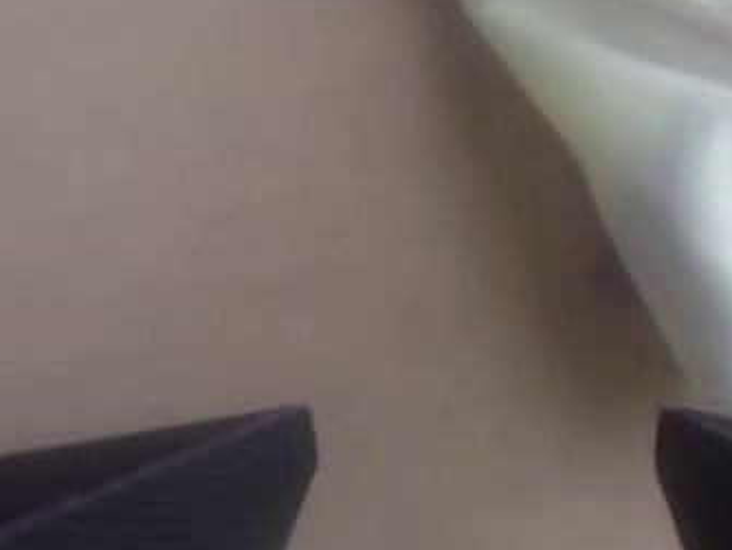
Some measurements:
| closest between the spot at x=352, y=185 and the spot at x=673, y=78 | The spot at x=673, y=78 |
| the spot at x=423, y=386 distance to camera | 15.8 cm |
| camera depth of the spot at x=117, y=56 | 17.2 cm |
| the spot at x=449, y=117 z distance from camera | 15.8 cm |
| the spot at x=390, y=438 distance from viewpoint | 15.9 cm |
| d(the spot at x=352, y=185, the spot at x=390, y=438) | 5.5 cm |
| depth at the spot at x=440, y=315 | 15.8 cm |
